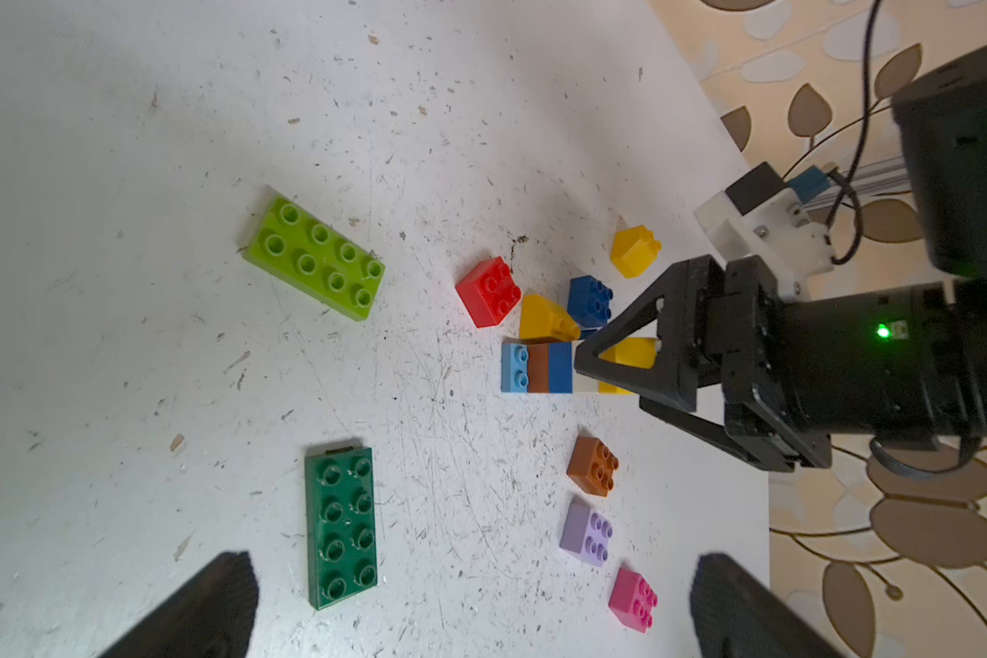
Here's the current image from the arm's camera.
Q: Which direction, left or right, aligns the end effector with the dark green oblong brick at 342,525?
A: Left, I think.
Q: Find the depth of the red brick at 488,291. Answer in cm.
A: About 28.4 cm from the camera.
Q: Verify: TCP axis passes within 5 cm of the red brick at 488,291. Reply YES or NO.
A: YES
Q: The dark green oblong brick at 342,525: how far in front of the fingers, along the direction the hand points (cm)?
A: Roughly 9.0 cm.
